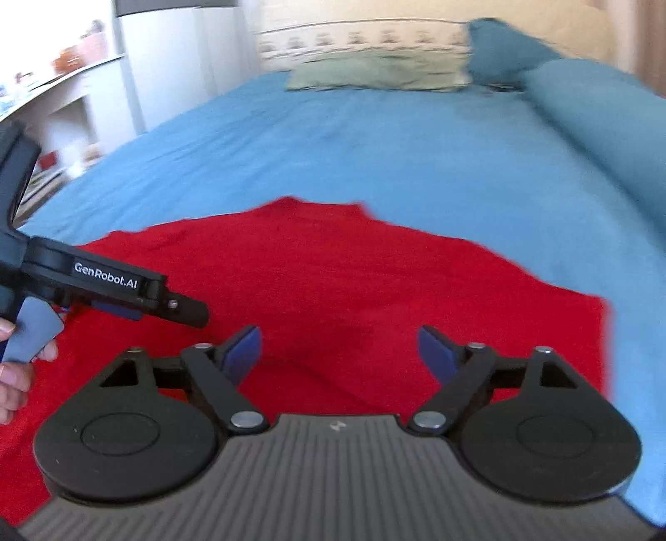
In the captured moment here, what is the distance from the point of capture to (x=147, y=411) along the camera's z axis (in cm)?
5.3

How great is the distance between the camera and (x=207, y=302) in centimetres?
25.8

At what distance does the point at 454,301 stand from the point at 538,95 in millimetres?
777

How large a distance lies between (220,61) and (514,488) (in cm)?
171.9

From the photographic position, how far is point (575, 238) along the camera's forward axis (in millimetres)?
292

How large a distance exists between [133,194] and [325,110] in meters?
0.56

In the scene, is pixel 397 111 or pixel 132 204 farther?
pixel 397 111

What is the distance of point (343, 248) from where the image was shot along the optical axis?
0.31 metres

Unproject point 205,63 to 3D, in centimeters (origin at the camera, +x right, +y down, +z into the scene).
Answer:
(-62.5, -94.9, 113.6)

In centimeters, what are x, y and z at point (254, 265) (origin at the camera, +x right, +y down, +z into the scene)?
(-8.2, 0.1, 29.4)

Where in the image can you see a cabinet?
(83, 96)

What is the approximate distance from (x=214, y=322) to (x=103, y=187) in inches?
21.93

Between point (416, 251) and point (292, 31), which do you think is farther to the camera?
point (292, 31)

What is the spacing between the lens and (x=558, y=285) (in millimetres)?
244

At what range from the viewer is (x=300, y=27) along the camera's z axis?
3.836 feet

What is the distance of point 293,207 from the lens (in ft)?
1.24

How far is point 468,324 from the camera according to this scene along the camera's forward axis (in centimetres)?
22.2
